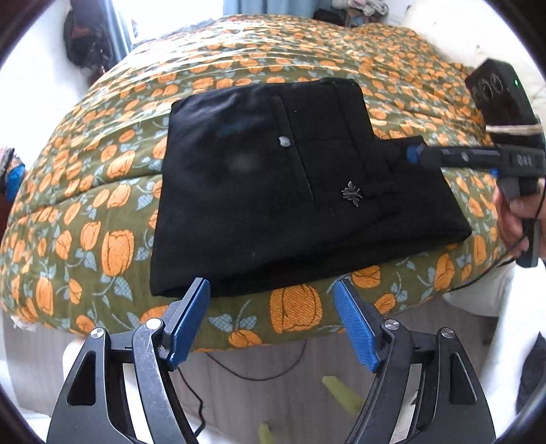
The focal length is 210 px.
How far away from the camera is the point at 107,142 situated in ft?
0.853

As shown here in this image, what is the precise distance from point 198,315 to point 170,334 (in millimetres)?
28

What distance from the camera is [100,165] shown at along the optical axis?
23.5 cm

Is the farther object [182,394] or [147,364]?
[182,394]

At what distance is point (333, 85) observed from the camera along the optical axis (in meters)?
0.200

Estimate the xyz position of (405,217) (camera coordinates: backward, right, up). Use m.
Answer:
(-0.193, 0.145, 0.010)

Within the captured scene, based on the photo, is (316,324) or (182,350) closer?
(182,350)

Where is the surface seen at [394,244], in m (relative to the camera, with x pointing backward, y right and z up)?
(-0.183, 0.124, -0.018)

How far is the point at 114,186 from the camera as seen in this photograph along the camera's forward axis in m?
0.214

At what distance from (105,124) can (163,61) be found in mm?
331

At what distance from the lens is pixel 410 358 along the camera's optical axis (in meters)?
0.050

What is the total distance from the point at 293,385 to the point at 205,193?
2.016 ft

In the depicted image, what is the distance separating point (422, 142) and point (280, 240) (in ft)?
0.905

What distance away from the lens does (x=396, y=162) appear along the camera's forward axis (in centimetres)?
22.4

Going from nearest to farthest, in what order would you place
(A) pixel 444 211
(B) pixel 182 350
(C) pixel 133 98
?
1. (B) pixel 182 350
2. (A) pixel 444 211
3. (C) pixel 133 98

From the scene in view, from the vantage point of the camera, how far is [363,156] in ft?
0.635

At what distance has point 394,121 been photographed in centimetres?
33.0

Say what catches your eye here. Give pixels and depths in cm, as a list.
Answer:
- little metal emblem (352, 194): 17.9 cm
